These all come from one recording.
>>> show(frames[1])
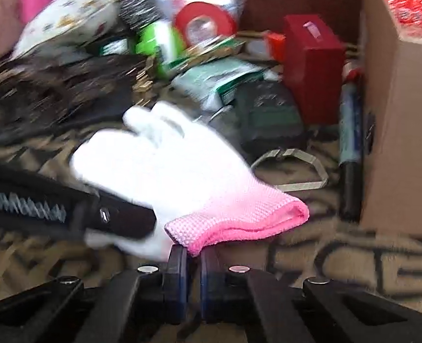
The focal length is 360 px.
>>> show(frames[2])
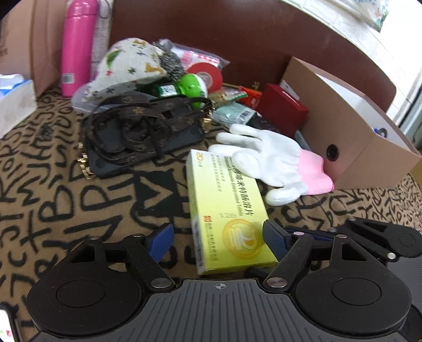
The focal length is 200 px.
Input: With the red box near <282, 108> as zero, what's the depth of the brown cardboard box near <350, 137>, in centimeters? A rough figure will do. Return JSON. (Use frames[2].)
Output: {"estimate_cm": -7}
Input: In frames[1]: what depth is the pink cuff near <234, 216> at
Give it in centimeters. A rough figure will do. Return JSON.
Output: {"estimate_cm": 16}
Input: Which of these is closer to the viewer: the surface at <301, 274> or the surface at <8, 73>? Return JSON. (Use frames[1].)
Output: {"estimate": "surface at <301, 274>"}
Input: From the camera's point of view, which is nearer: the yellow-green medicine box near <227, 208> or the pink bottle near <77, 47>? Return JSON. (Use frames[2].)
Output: {"estimate": "yellow-green medicine box"}
